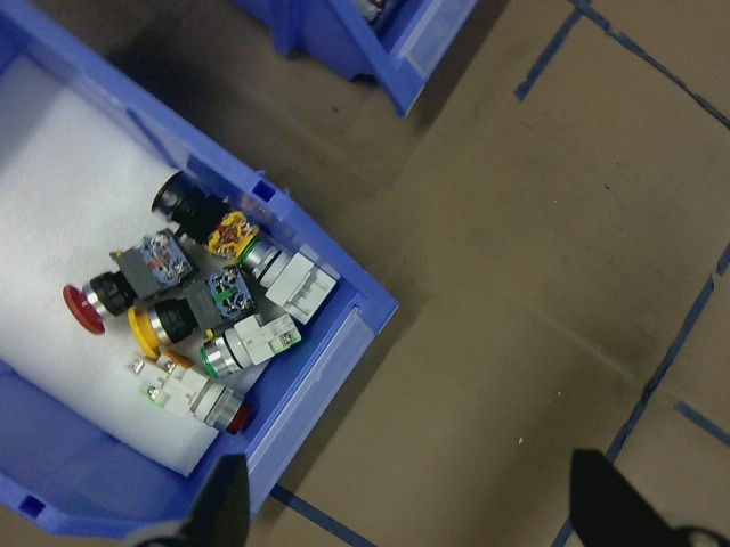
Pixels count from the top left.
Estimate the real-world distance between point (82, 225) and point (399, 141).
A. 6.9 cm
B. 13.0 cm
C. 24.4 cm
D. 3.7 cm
C
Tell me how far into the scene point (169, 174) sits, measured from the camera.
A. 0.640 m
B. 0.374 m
B
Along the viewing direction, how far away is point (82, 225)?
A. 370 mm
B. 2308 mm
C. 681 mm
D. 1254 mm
A
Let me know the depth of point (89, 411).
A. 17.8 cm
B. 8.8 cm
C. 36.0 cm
C
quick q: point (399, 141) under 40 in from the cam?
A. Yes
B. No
A
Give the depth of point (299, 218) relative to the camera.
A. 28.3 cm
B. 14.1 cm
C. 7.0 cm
A
